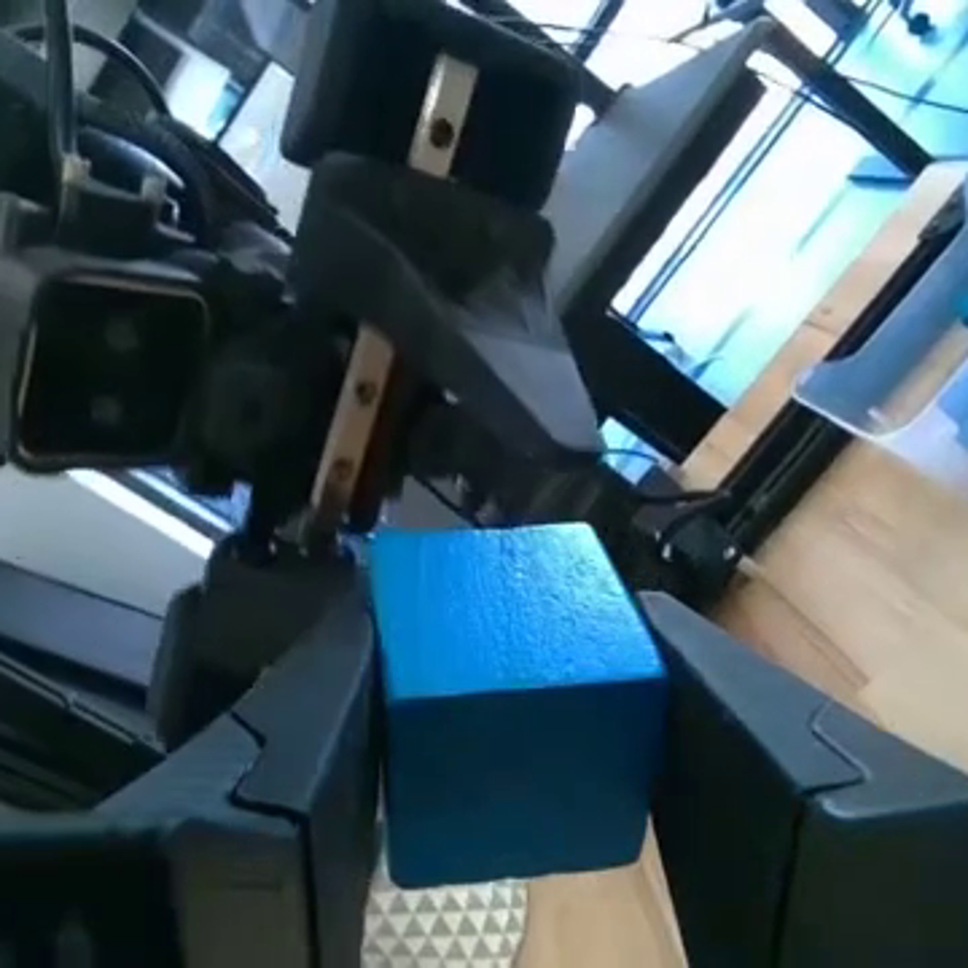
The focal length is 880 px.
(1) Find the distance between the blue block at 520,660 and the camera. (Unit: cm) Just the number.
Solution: 8.8
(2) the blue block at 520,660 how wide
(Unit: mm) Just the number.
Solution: 28
